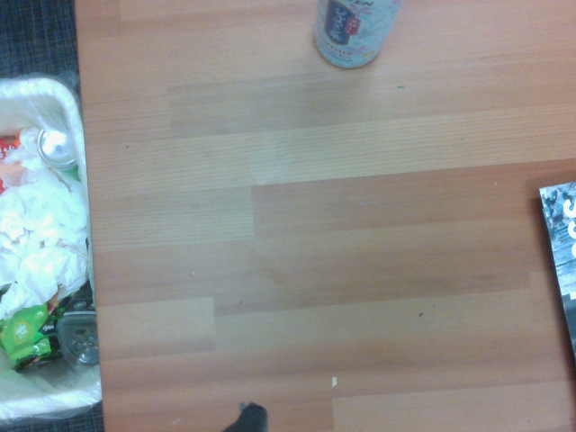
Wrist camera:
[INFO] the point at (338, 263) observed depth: 44 centimeters
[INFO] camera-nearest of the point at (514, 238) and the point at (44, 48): the point at (514, 238)
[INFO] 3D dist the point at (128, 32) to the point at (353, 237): 25 centimeters
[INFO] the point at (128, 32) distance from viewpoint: 45 centimeters
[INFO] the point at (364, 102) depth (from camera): 45 centimeters
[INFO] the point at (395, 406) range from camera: 43 centimeters
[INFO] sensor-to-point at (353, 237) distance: 44 centimeters
